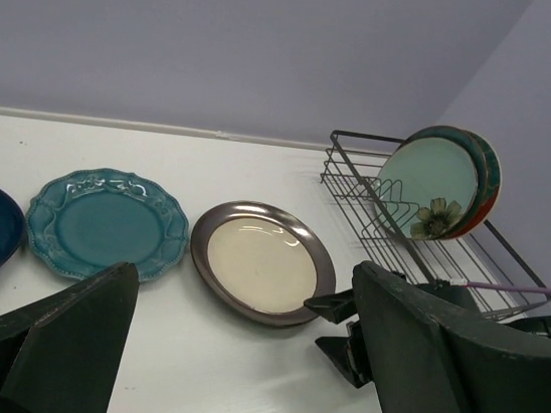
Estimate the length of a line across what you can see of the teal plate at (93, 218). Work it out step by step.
True size ≈ 20.1 cm
Edges: (26, 221), (187, 227)
Size in the image = sqrt((187 - 26)^2 + (227 - 221)^2) = 161 px
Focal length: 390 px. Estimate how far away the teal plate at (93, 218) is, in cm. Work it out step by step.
Depth = focal length * true size / size in the image = 390 * 20.1 / 161 = 48.7 cm
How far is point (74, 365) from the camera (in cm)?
10.0
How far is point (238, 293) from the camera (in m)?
0.53
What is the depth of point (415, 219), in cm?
72.8
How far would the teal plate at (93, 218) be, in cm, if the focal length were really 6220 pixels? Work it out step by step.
Depth = focal length * true size / size in the image = 6220 * 20.1 / 161 = 776.5 cm
